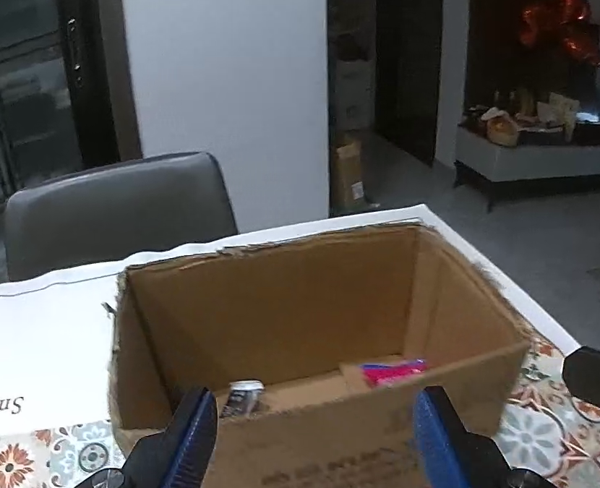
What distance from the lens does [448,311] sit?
12.46 inches

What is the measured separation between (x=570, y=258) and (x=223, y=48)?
1.75m

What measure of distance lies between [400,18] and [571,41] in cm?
127.6

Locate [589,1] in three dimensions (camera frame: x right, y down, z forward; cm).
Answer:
(182.9, -162.5, 210.4)

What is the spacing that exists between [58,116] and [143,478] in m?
1.44

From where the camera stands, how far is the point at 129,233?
63.3 cm

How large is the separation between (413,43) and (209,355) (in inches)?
116.19

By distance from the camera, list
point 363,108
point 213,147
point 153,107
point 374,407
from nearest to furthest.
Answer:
1. point 374,407
2. point 153,107
3. point 213,147
4. point 363,108

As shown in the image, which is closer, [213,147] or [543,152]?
[213,147]

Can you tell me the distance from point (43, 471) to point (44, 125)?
124.2 centimetres

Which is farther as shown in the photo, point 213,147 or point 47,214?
point 213,147

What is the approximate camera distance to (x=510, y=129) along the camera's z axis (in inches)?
80.84

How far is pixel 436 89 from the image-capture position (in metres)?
2.60

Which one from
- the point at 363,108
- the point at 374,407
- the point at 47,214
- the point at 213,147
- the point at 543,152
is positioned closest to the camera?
the point at 374,407

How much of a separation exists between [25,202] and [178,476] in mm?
660

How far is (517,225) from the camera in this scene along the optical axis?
6.954 ft

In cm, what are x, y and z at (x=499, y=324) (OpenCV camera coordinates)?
(12.3, 4.8, 25.1)

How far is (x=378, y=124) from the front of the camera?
3517 mm

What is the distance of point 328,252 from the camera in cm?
32.7

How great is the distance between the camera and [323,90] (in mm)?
1345

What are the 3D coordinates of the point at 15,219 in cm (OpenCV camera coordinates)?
(-44.0, -4.7, 58.7)

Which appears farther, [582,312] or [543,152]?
[543,152]

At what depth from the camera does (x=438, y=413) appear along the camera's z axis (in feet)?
0.32
